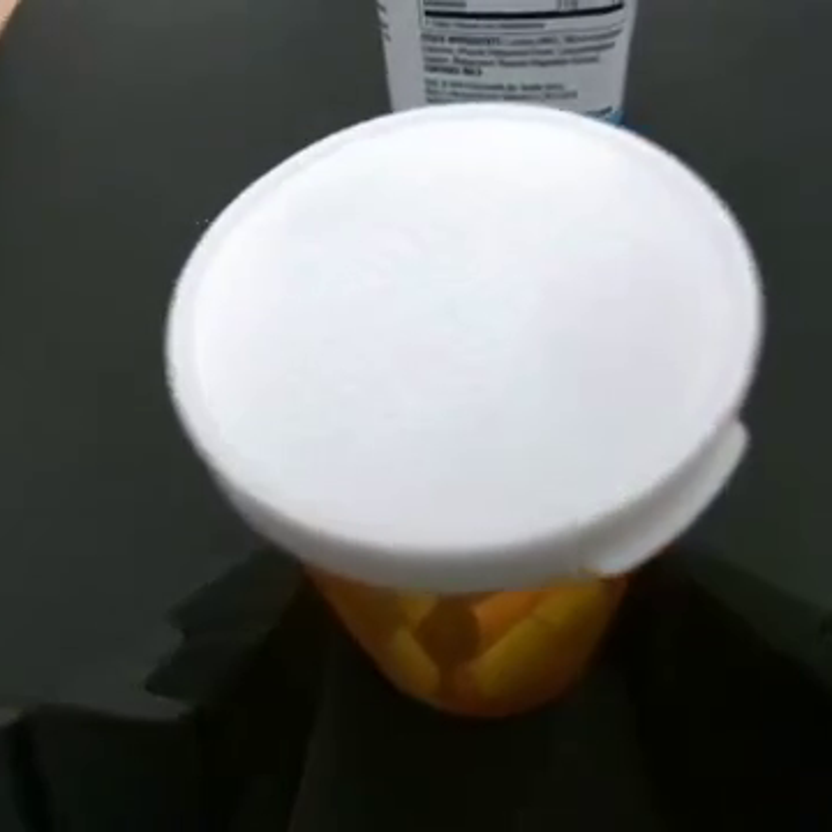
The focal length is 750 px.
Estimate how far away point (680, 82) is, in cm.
17.6
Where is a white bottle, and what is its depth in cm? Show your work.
Pixel: (477, 49)
Edges: (387, 61), (627, 61)
Size in pixels = 627 - 387 = 240 px
True size: about 4.7 cm
Depth = focal length * true size / size in pixels = 750 * 4.7 / 240 = 14.7 cm
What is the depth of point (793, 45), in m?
0.179
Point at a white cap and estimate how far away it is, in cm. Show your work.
Pixel: (468, 320)
Edges: (167, 347), (756, 347)
Size in pixels = 756 - 167 = 589 px
True size: about 4.7 cm
Depth = focal length * true size / size in pixels = 750 * 4.7 / 589 = 6.0 cm
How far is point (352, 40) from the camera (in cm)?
20.1
